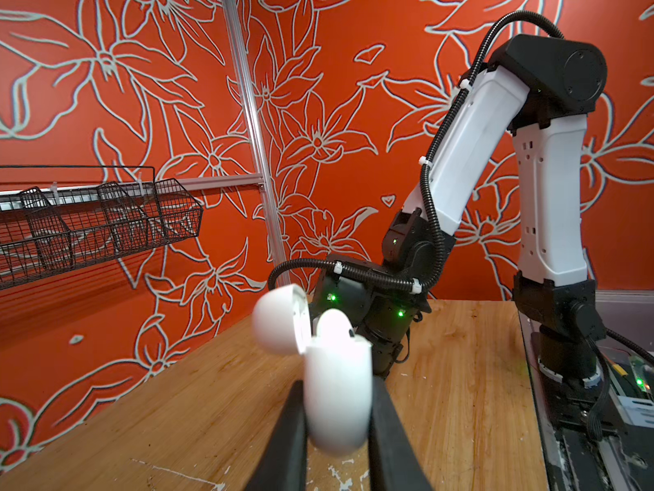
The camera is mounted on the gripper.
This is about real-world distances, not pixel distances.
From the point at [488, 336] to the point at [547, 349] it is 13 centimeters.
Measured point to point, the point at [276, 97] and the charging case at [337, 404] are 98 centimeters apart.
The charging case at [337, 404] sits 7 centimeters from the camera.
Between the point at [241, 180] and the point at [488, 336], the one closer to the camera is the point at [488, 336].
